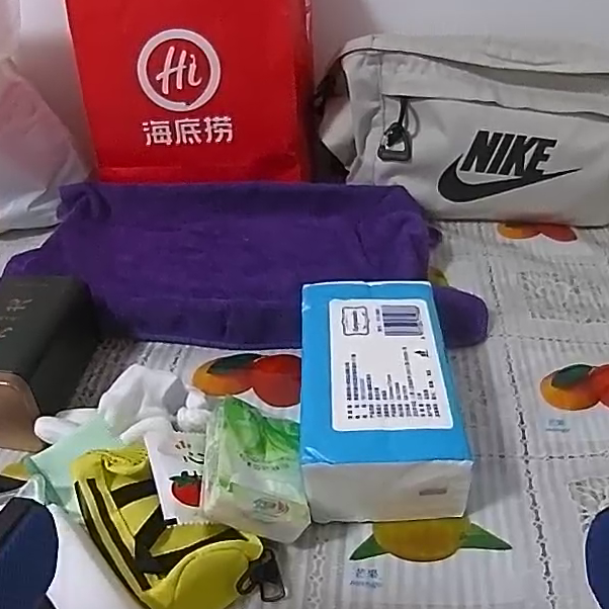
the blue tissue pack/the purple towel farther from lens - The purple towel.
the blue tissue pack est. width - 3.4 inches.
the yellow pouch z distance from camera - 10.7 inches.
